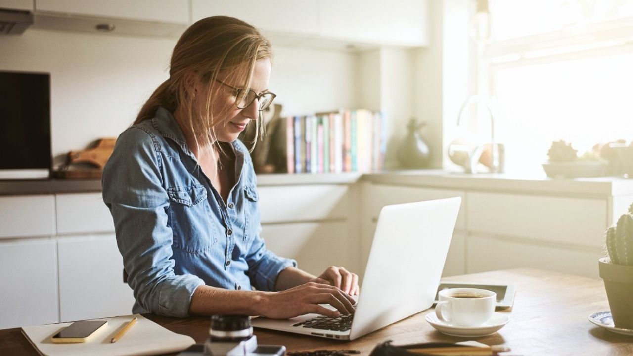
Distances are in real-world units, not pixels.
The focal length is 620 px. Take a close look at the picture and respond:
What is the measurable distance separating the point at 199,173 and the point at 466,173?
1944mm

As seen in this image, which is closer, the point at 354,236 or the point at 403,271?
the point at 403,271

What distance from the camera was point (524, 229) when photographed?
257 centimetres

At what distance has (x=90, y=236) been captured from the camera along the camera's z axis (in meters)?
2.67

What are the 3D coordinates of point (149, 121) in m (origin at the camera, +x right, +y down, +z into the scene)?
(-0.37, -0.13, 1.38)

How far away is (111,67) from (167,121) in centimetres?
192

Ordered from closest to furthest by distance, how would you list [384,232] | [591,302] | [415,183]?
[384,232]
[591,302]
[415,183]

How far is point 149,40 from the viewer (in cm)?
323

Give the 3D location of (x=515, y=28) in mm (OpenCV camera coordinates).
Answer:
(1114, -835, 3484)

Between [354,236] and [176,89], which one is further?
[354,236]

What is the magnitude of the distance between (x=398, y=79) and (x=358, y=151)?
1.79ft

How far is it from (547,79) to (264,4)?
1.55 metres

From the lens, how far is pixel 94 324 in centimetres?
101

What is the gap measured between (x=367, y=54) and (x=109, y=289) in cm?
206

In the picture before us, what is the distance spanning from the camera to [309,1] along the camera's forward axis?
126 inches

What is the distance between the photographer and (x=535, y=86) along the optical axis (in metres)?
3.39

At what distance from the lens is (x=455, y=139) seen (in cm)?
332

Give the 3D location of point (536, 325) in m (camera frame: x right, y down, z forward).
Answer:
(0.38, 0.25, 1.07)

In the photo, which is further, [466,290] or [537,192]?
[537,192]

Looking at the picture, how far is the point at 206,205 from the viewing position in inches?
55.1

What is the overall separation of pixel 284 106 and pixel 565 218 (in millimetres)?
1782

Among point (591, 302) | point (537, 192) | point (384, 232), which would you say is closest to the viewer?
point (384, 232)

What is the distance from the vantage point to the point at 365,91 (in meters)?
3.85
